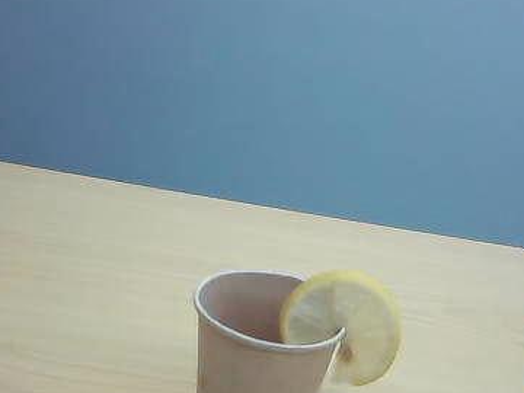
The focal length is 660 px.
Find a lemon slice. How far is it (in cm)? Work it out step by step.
Pixel: (335, 300)
Edge pixels: (297, 286), (394, 358)
Apparent span = √((394 − 297)² + (358 − 286)²) = 121 px
Real span ≈ 5.7 cm
Depth = focal length × real span ÷ apparent span = 660 × 5.7 ÷ 121 = 31.1 cm
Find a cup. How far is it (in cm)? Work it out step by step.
Pixel: (258, 383)
Edge pixels: (197, 380), (322, 380)
Apparent span = 322 − 197 = 125 px
Real span ≈ 6.0 cm
Depth = focal length × real span ÷ apparent span = 660 × 6.0 ÷ 125 = 31.7 cm
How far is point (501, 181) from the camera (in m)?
0.705
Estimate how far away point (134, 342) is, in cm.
43.9
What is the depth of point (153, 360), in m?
0.425
